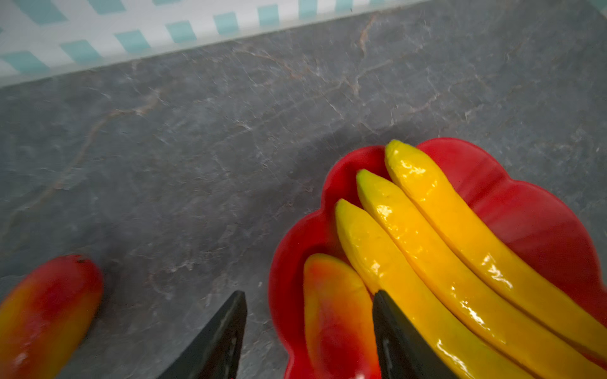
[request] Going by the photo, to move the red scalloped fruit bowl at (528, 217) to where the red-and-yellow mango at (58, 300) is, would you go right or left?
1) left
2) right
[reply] 1)
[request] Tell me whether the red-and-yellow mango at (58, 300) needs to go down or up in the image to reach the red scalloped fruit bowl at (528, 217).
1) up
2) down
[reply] 1)
